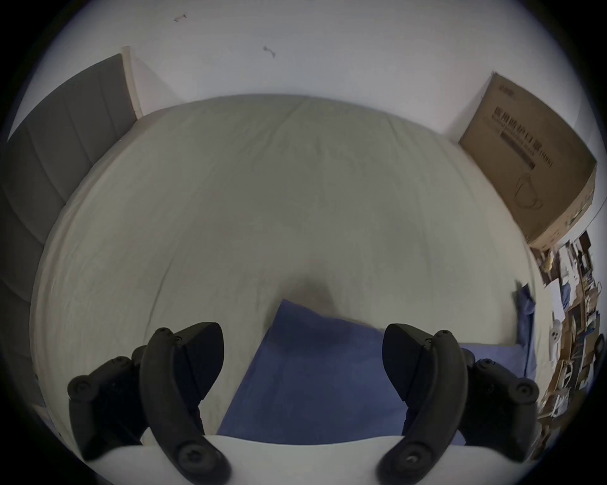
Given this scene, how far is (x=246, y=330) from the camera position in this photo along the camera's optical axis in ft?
0.424

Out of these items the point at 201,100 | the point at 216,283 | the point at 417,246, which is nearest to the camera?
the point at 216,283

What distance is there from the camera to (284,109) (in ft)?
1.249

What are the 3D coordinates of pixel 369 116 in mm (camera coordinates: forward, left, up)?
(439, -200, 390)

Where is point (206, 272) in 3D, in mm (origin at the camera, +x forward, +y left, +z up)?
(150, 90, -27)

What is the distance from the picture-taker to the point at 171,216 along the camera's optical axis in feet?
0.579

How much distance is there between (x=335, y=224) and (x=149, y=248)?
0.214m

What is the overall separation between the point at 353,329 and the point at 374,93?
2.497 feet

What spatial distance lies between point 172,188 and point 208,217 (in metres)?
0.092

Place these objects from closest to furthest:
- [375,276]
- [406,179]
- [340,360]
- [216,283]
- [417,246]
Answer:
[340,360] → [216,283] → [375,276] → [417,246] → [406,179]

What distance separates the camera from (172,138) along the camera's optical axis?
10.94 inches

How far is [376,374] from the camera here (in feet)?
0.382

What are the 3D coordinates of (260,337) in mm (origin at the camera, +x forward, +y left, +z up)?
(127, 34, -75)

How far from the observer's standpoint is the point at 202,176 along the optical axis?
21.6 cm

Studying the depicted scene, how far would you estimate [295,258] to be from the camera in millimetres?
168

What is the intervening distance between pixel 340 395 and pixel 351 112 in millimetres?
611

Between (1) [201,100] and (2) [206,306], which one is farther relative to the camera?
(1) [201,100]

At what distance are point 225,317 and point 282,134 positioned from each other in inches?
12.34

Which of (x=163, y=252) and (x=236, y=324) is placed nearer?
(x=236, y=324)

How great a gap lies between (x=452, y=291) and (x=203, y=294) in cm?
27.2

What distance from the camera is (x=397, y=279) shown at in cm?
16.7

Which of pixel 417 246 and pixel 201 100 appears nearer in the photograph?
pixel 417 246

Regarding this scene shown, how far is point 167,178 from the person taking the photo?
21.0cm
